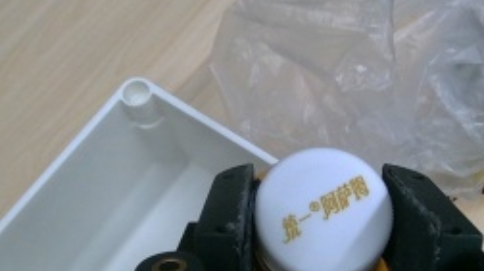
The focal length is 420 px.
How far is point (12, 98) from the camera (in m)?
0.331
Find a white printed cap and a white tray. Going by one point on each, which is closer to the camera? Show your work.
White printed cap: at (323, 208), depth ≈ 9.2 cm
White tray: at (102, 214), depth ≈ 28.4 cm
Comparison: 9.2 < 28.4
Closer: white printed cap
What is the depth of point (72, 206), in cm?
25.2
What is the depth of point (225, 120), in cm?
32.5
